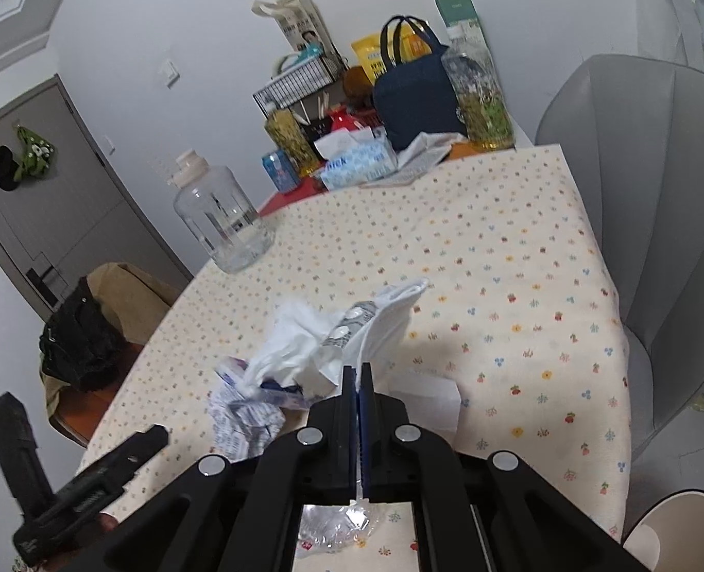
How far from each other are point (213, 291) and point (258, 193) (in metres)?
0.842

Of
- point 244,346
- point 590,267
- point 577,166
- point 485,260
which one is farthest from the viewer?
point 577,166

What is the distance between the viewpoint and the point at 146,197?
1478 millimetres

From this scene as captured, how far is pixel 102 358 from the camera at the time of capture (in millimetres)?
585

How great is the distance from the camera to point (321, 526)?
169 millimetres

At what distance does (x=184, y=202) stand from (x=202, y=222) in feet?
0.155

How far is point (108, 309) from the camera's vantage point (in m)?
0.620

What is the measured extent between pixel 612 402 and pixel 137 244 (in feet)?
6.707

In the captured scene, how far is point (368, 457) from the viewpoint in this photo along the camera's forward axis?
0.246ft

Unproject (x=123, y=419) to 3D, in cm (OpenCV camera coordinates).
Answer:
(-35.4, 20.6, 36.4)

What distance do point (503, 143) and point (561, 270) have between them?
33.0 cm

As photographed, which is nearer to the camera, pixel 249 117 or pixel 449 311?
pixel 449 311

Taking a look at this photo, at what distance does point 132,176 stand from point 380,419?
191.7 centimetres

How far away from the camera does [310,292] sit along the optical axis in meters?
0.386

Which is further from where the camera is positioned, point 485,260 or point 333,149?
point 333,149

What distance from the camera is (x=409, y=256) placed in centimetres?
35.5

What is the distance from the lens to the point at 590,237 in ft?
0.859

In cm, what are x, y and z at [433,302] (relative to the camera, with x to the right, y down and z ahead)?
(7.6, 1.6, 28.7)

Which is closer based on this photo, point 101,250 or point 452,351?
point 452,351

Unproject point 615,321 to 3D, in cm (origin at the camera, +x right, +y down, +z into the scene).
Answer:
(21.2, 2.7, 18.8)

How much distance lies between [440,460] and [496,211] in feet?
1.132

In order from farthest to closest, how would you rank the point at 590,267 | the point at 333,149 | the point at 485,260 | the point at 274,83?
the point at 274,83, the point at 333,149, the point at 485,260, the point at 590,267

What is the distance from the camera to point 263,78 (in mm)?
881
